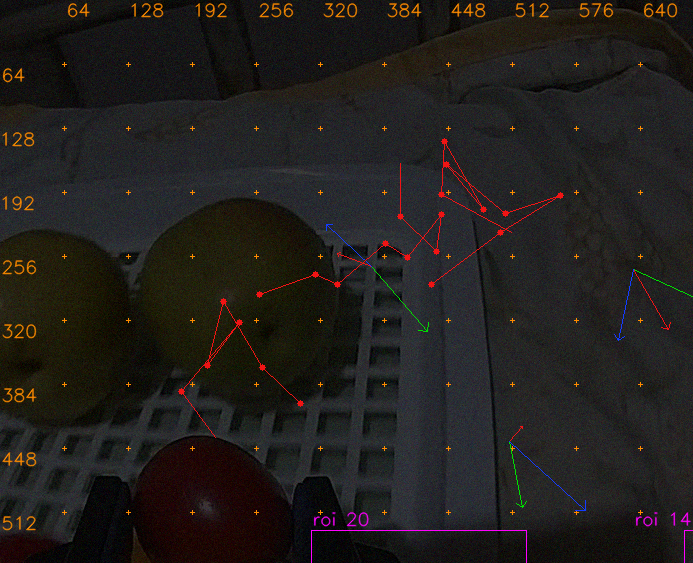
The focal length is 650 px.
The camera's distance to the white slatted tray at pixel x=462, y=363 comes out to 202mm.
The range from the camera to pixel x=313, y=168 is 300mm.
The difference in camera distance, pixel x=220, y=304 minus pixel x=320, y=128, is -183mm.
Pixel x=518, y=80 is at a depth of 382mm.
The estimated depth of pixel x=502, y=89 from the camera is 367mm.
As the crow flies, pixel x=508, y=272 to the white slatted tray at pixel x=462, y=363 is 74mm.
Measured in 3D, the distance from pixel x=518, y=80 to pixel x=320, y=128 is 130mm.
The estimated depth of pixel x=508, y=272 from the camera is 263mm.
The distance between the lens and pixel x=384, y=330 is 247mm.
